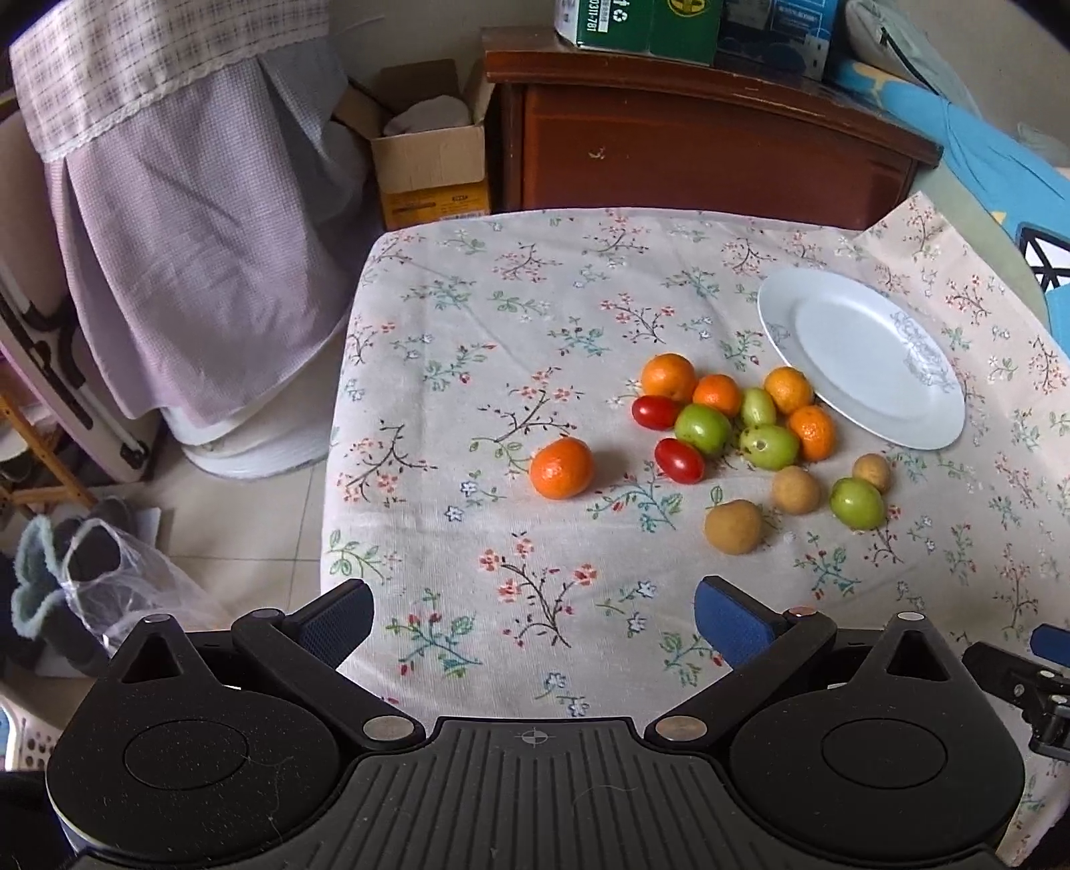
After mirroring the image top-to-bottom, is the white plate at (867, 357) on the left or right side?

right

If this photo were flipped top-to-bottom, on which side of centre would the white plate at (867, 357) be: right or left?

right

